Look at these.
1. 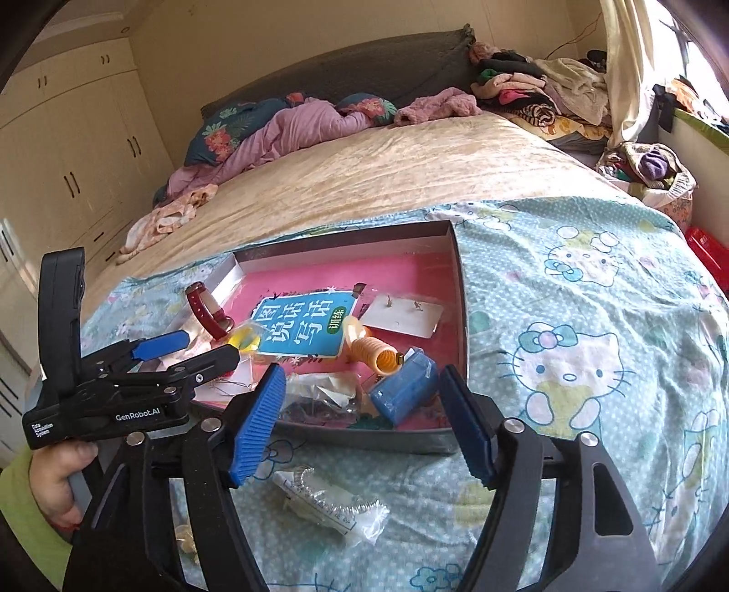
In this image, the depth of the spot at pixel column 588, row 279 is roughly 20 cm.
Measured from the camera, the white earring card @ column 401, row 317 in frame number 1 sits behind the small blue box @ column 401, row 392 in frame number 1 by 7 cm.
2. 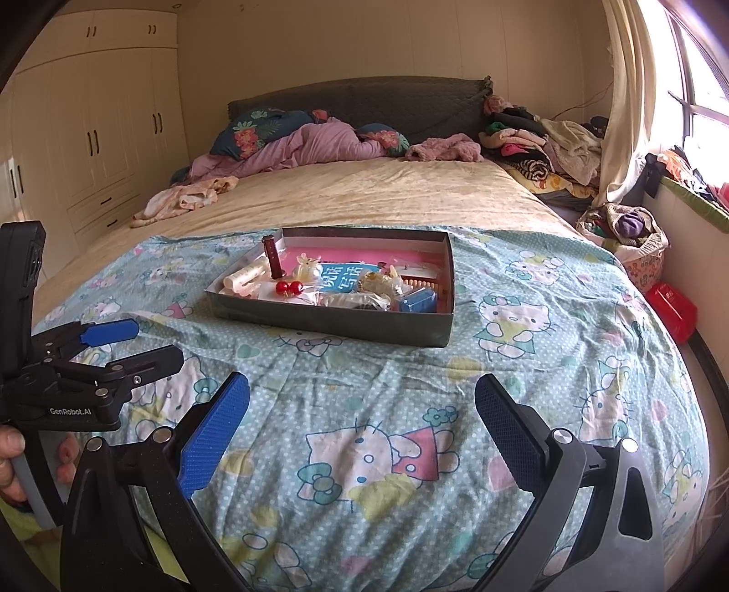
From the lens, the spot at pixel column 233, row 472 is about 17 cm away.
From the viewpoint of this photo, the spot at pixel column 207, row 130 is 210 cm away.
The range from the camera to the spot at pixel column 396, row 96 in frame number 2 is 161 cm.
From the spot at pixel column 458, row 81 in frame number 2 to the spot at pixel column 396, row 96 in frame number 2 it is 50 cm.
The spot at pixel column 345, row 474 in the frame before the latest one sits 15 cm from the camera.
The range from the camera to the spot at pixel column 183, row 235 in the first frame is 70 cm.
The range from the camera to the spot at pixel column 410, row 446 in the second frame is 19 cm.
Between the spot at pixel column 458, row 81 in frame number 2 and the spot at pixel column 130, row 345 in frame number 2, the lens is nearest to the spot at pixel column 130, row 345 in frame number 2.
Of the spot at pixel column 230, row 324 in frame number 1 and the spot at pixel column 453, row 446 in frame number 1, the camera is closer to the spot at pixel column 453, row 446 in frame number 1.
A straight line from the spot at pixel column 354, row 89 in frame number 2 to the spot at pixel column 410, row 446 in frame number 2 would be 220 cm long.
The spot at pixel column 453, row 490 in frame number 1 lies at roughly 12 cm from the camera.
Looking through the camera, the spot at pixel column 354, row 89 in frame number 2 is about 164 cm away.
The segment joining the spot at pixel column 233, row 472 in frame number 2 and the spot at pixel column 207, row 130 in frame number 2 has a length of 302 cm.
